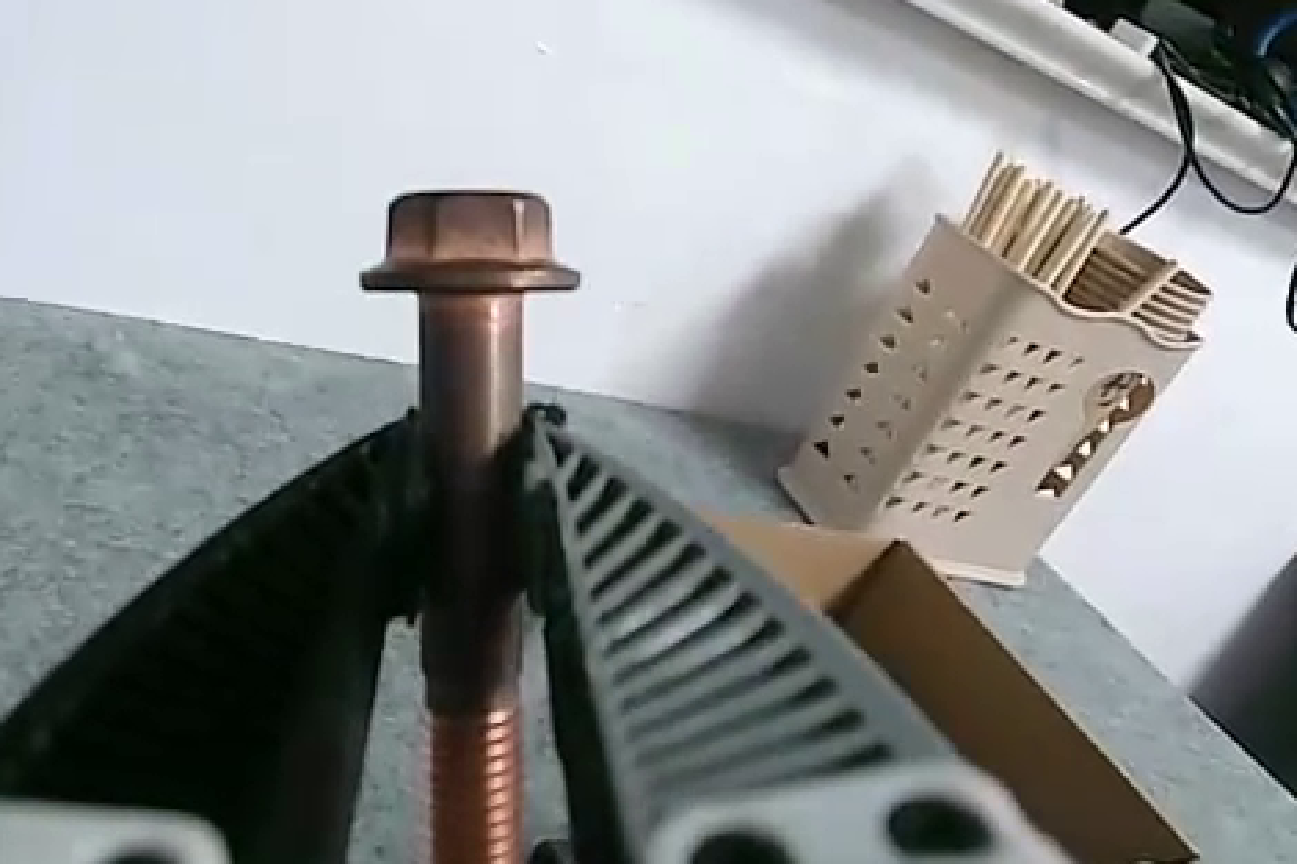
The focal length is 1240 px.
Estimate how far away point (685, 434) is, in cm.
64.3
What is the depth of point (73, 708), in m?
0.09
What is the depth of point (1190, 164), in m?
0.72
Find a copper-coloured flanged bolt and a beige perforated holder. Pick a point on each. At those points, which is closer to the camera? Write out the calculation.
Copper-coloured flanged bolt: at (470, 420), depth ≈ 11.5 cm
Beige perforated holder: at (994, 398), depth ≈ 59.3 cm
Compare the depths: 11.5 < 59.3
Closer: copper-coloured flanged bolt
